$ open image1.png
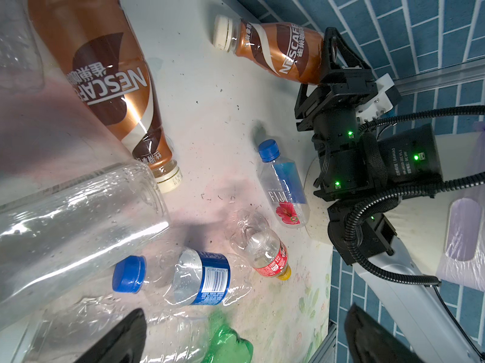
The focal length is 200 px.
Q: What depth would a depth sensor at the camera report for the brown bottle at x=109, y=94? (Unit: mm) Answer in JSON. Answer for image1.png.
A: {"result_mm": 154}
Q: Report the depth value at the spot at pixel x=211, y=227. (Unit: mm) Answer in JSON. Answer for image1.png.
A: {"result_mm": 285}
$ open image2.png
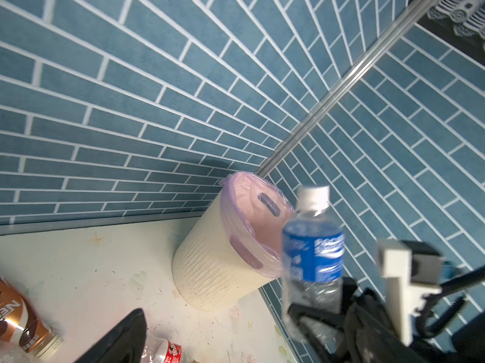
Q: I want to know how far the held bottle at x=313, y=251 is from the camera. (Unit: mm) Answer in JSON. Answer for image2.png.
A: {"result_mm": 202}
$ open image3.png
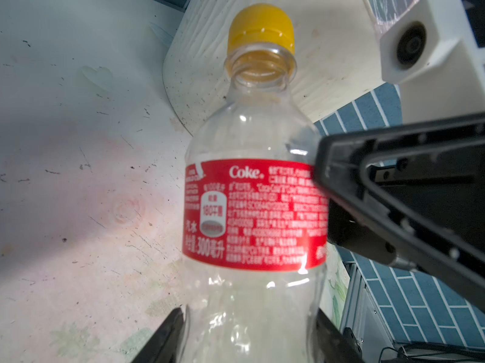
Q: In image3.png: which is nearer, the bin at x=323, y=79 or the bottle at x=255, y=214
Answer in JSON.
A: {"result": "bottle"}
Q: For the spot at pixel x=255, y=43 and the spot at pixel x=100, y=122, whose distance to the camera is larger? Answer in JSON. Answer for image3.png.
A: {"result": "spot at pixel x=100, y=122"}
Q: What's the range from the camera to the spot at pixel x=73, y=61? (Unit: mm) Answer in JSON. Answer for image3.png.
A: {"result_mm": 246}
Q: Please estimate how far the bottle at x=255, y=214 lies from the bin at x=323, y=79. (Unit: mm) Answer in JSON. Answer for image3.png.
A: {"result_mm": 217}
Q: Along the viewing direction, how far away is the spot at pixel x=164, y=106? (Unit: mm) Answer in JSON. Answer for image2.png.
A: {"result_mm": 407}
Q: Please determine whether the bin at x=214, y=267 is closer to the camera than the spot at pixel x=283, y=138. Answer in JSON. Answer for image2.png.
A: {"result": true}
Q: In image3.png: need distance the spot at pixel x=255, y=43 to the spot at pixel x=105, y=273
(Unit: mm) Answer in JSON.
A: {"result_mm": 214}
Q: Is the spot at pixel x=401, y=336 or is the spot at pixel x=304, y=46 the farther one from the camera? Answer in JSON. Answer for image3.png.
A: {"result": "spot at pixel x=401, y=336"}
